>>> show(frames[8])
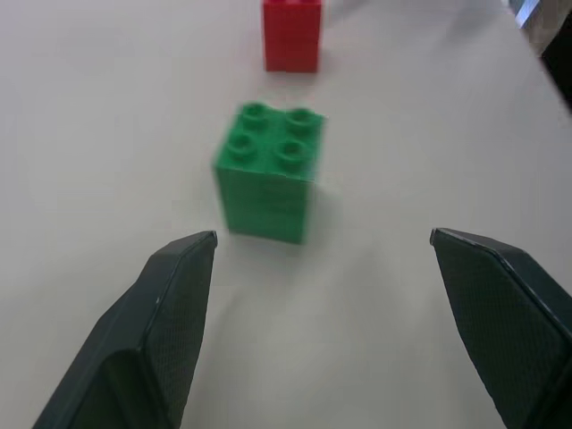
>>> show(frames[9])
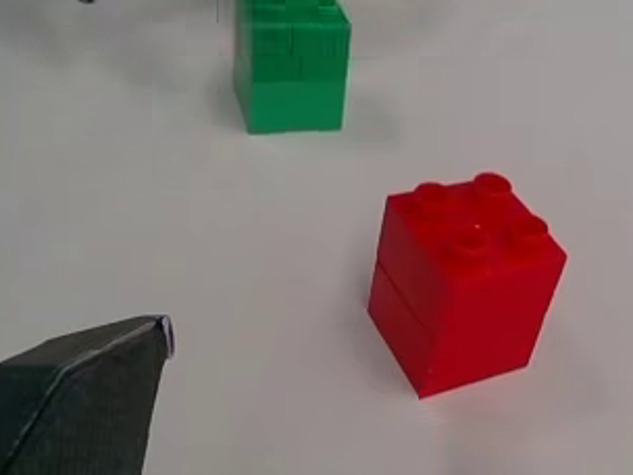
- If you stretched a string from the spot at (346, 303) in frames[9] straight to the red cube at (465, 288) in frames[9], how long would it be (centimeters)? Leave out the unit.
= 4.8
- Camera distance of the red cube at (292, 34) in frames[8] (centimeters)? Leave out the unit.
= 18.2
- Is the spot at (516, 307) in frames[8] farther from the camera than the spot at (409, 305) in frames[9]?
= No
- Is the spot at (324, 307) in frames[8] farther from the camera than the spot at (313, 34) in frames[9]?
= No
